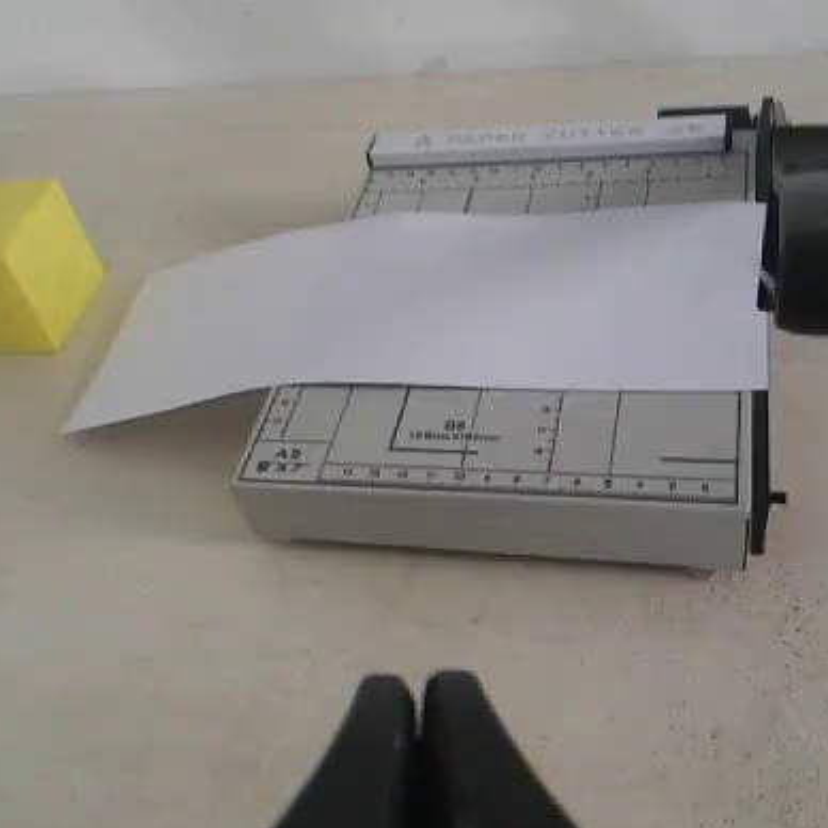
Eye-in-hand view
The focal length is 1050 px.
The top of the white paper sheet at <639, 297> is four centimetres above the table.
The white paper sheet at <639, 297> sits forty centimetres from the camera.
